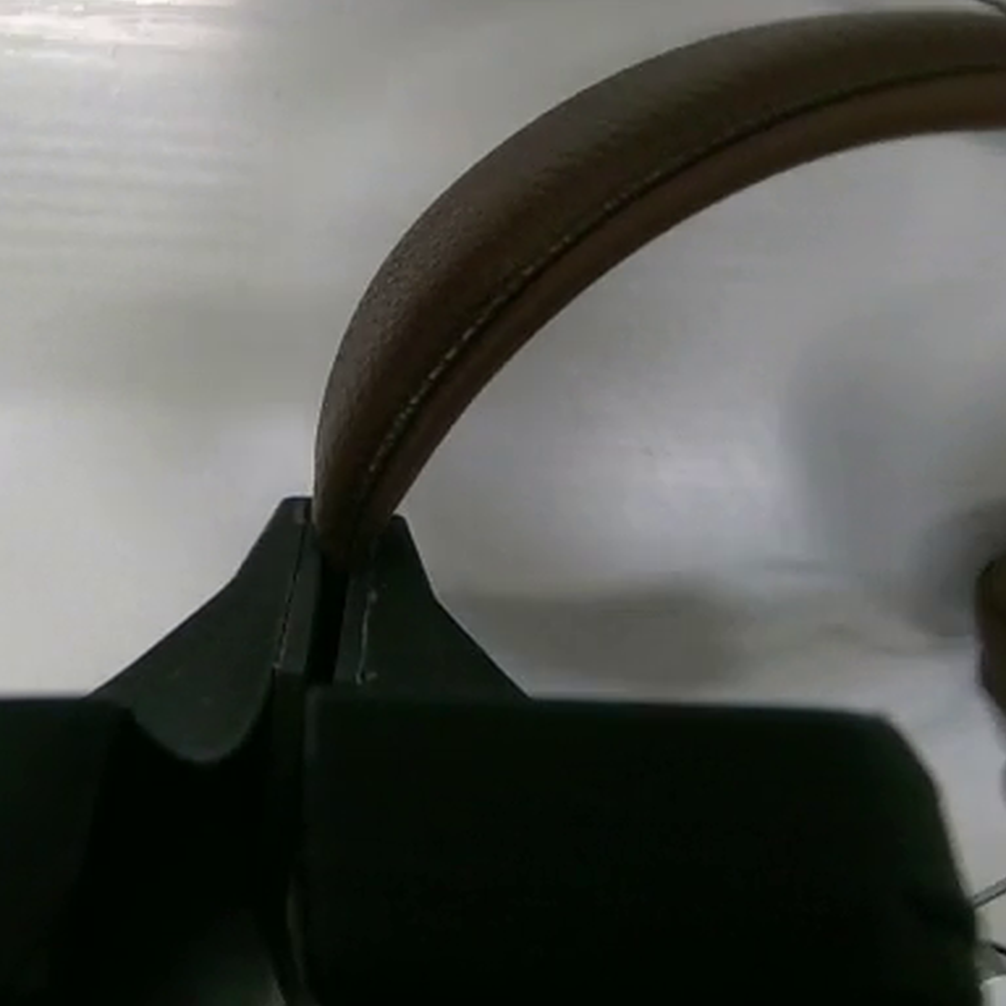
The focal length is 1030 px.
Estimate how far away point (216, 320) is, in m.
0.179
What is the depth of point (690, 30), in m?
0.167
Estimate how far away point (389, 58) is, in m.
0.165
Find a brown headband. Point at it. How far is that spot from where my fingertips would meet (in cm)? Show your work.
Where the fingertips would meet: pixel (345, 528), depth ≈ 14.9 cm
Brown headband: pixel (692, 127), depth ≈ 10.7 cm
Ahead = object depth - fingertip depth = 10.7 - 14.9 = -4.2 cm
Right of the fingertips ≈ 3.8 cm
Down from the fingertips ≈ -4.6 cm
Total distance = sqrt(ahead^2 + right^2 + down^2) = sqrt((-4.2)^2 + 3.8^2 + (-4.6)^2) = 7.3 cm
